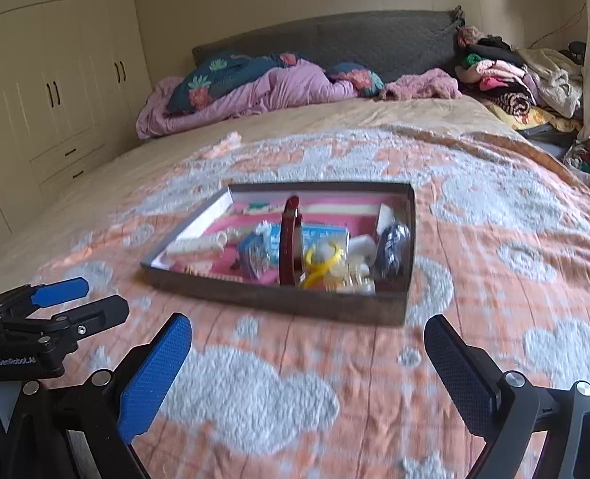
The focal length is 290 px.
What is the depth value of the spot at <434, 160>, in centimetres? Around 53.4 cm.
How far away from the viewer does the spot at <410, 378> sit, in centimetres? The camera is 19.0 cm from the spot at <410, 378>.
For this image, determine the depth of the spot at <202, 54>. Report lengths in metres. Somewhere near 2.041 m.
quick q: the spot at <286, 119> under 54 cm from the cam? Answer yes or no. No
